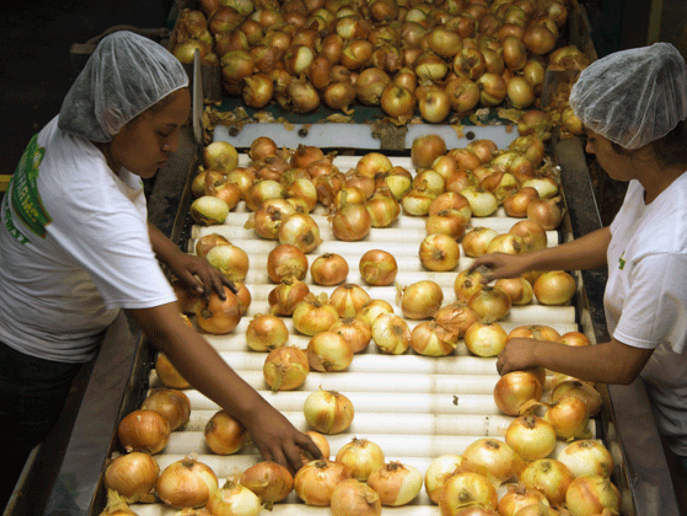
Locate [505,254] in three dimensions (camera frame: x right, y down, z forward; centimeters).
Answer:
(53, -1, 239)

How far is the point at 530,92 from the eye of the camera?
332 cm

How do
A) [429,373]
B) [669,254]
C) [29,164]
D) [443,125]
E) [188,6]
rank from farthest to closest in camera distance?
[188,6] → [443,125] → [429,373] → [29,164] → [669,254]

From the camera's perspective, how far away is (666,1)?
866 centimetres

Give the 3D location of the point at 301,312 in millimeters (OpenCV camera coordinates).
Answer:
(-126, 165, 2296)

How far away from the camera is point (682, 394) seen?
1.93 metres

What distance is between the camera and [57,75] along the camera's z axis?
23.5 ft

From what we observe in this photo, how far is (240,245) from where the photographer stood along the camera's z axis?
8.84ft

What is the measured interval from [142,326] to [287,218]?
981mm

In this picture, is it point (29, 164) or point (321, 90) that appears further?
point (321, 90)

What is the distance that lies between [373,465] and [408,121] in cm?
182

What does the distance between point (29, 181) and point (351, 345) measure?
0.98m

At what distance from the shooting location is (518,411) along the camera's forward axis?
2.02m

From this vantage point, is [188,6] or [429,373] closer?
[429,373]

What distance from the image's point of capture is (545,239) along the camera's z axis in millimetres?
2587

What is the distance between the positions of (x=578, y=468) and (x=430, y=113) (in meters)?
1.84

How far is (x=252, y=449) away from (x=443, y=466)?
51 centimetres

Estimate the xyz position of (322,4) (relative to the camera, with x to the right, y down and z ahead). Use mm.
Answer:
(-111, -1333, 3942)

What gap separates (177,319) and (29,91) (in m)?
5.91

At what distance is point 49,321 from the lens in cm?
212

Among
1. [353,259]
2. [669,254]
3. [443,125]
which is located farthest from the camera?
[443,125]

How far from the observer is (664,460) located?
5.94 feet

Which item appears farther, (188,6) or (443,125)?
(188,6)
